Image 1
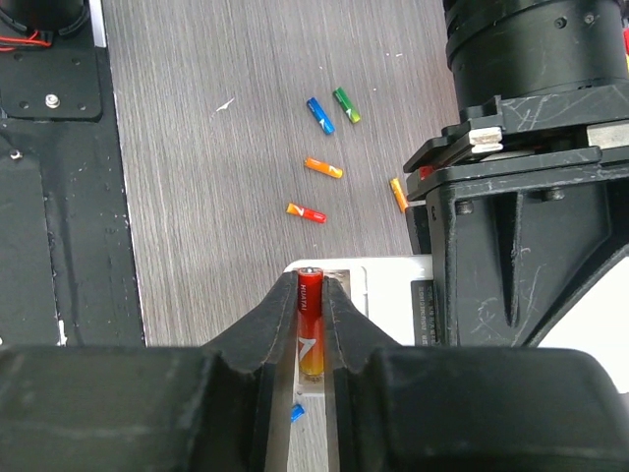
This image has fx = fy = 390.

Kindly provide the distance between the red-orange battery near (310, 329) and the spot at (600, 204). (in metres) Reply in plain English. In the real scene, the red-orange battery near (310, 329) and the spot at (600, 204) are separated by 0.109 m, point to point.
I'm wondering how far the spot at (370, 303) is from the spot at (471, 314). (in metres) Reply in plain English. The segment joining the spot at (471, 314) and the spot at (370, 303) has a length of 0.035 m.
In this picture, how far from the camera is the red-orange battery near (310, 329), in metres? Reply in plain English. The red-orange battery near (310, 329) has a depth from the camera of 0.141 m.
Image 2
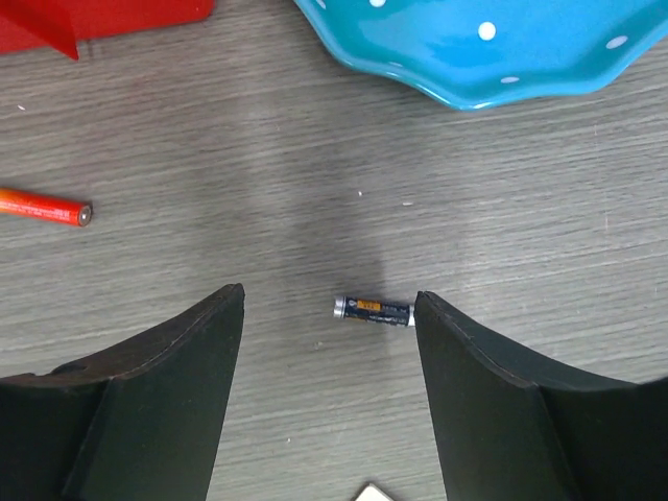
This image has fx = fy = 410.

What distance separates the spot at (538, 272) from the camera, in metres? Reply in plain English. The spot at (538, 272) lies at roughly 0.186 m from the camera.
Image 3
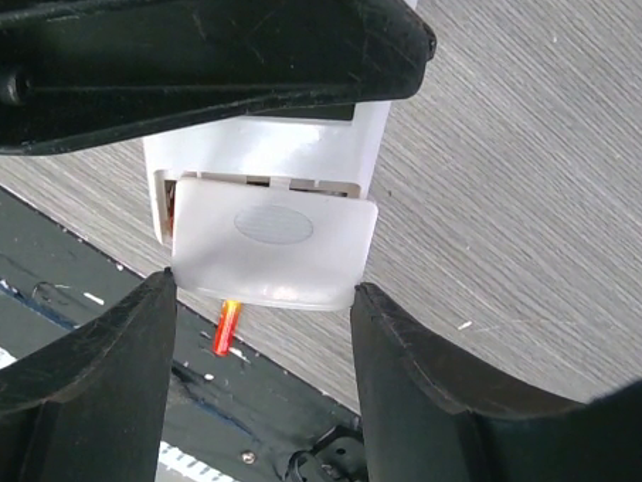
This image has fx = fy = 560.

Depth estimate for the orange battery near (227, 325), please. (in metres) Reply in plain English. By my estimate, the orange battery near (227, 325) is 0.322 m from the camera.
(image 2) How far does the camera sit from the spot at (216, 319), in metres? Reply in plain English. The z-distance from the camera to the spot at (216, 319) is 0.118 m.
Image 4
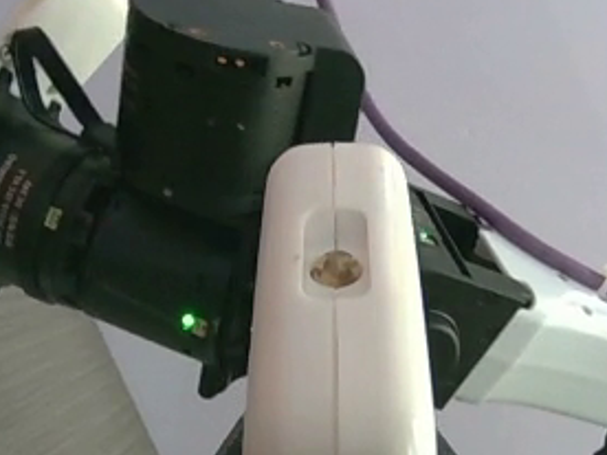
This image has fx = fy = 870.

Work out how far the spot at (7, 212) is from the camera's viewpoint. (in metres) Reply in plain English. Looking through the camera, the spot at (7, 212) is about 0.292 m away.
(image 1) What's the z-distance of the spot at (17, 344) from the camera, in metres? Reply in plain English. The z-distance from the camera to the spot at (17, 344) is 0.293 m.
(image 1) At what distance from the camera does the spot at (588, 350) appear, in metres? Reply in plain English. The distance between the lens and the spot at (588, 350) is 0.138 m.
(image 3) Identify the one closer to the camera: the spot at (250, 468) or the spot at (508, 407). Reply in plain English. Looking at the spot at (250, 468) and the spot at (508, 407), the camera sits closer to the spot at (508, 407).
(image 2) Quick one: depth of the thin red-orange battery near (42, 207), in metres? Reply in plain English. The thin red-orange battery near (42, 207) is at a depth of 0.171 m.
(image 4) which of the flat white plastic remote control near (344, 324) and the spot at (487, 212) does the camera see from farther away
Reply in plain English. Of the two, the flat white plastic remote control near (344, 324) and the spot at (487, 212), the farther is the spot at (487, 212).
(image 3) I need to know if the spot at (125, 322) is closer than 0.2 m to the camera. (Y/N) Y
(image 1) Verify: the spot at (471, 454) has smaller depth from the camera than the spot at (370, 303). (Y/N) Y
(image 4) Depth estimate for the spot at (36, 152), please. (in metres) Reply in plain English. The spot at (36, 152) is at a depth of 0.298 m.
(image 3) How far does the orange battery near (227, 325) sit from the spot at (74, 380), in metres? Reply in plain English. As the crow flies, the spot at (74, 380) to the orange battery near (227, 325) is 0.249 m.
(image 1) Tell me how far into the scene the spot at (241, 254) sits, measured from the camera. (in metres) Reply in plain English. The distance from the camera to the spot at (241, 254) is 0.374 m.
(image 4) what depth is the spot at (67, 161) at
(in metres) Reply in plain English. Measured from the camera, the spot at (67, 161) is 0.297 m away.
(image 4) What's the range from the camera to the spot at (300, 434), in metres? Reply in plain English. The spot at (300, 434) lies at roughly 0.069 m from the camera.
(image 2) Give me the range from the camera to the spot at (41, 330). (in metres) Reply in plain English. Relative to the camera, the spot at (41, 330) sits at a depth of 0.185 m.
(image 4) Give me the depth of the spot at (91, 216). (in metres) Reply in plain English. The spot at (91, 216) appears at a camera distance of 0.288 m.
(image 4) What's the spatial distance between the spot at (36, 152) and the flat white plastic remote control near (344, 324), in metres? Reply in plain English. The straight-line distance between the spot at (36, 152) and the flat white plastic remote control near (344, 324) is 0.241 m.
